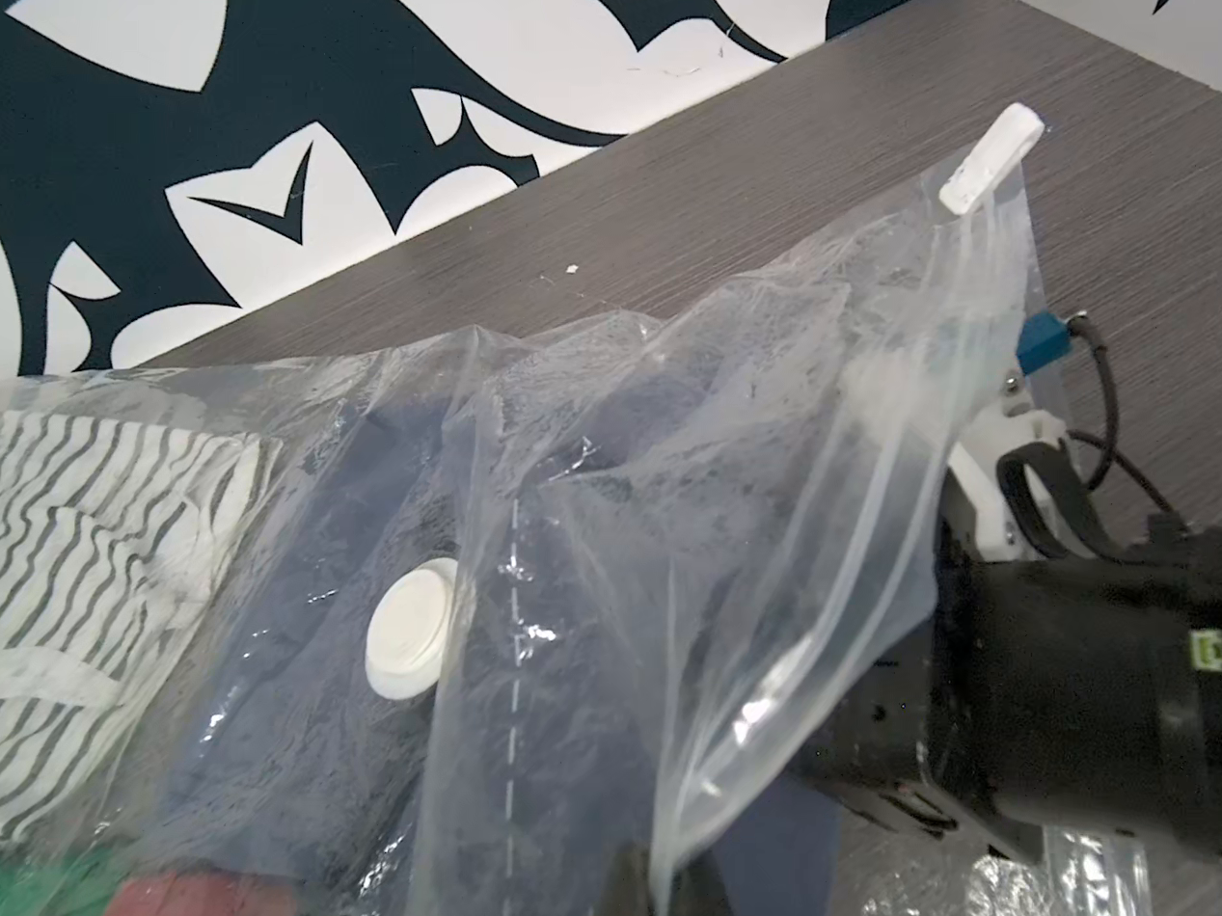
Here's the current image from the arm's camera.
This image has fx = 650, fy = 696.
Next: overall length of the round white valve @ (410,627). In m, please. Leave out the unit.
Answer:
0.048
